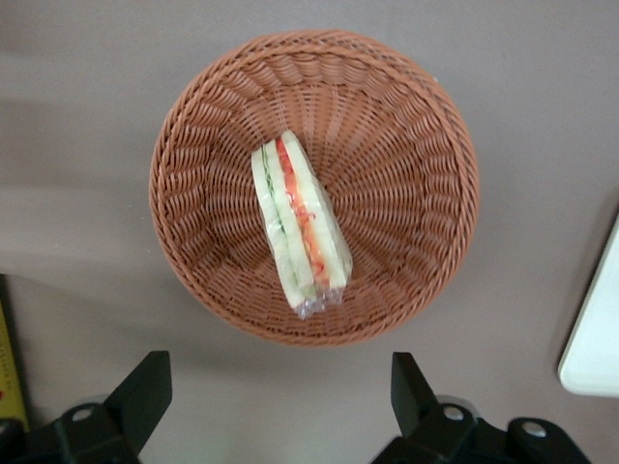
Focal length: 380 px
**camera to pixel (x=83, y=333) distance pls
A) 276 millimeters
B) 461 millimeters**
B

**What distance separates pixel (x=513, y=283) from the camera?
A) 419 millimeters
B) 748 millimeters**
A

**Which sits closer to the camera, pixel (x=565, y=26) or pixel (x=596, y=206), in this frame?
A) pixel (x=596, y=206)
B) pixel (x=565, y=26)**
B

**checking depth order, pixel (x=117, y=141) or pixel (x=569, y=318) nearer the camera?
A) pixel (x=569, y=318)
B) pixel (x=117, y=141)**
B

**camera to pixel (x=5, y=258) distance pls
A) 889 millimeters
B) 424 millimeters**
B

